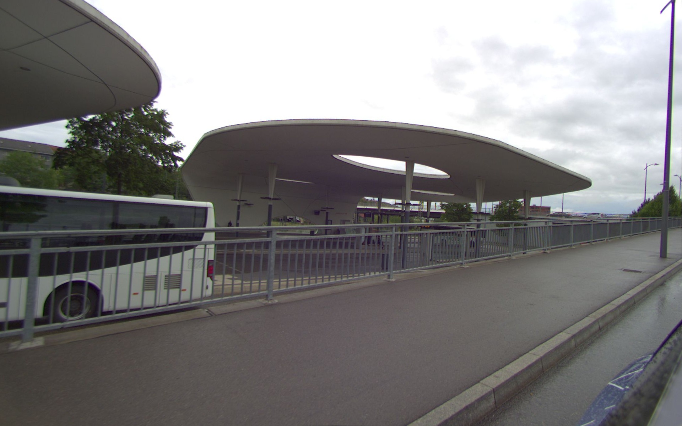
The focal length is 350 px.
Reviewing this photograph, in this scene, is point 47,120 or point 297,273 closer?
point 297,273

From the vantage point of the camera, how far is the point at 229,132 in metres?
21.1

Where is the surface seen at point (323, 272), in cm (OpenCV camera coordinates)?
(-65, 314, 1800)

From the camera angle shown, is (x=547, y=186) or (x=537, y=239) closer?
(x=537, y=239)

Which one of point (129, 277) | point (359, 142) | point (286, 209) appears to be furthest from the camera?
point (286, 209)

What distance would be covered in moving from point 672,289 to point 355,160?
969 inches

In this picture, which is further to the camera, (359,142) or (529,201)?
(529,201)

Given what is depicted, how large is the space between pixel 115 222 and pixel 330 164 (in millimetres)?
21640

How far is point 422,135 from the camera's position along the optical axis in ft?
61.1

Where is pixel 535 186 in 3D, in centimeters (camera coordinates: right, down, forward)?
(1843, -200, 3259)

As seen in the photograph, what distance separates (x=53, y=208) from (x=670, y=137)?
18.0 metres

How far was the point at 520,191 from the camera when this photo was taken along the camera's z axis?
123ft

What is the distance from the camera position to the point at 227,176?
4249 centimetres

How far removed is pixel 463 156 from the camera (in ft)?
70.7

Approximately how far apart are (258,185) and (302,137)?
30.7 m

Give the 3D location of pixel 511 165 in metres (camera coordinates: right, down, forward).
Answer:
(12.00, -2.89, 24.21)

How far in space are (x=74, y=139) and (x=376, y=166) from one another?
22.2m

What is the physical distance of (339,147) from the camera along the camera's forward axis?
2052 centimetres

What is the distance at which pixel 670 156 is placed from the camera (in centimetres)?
1099

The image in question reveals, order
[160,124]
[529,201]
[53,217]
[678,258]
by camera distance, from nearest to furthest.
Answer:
1. [53,217]
2. [678,258]
3. [160,124]
4. [529,201]

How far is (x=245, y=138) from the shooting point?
71.0ft

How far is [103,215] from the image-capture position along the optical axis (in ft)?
28.2

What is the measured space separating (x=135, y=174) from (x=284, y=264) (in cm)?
995
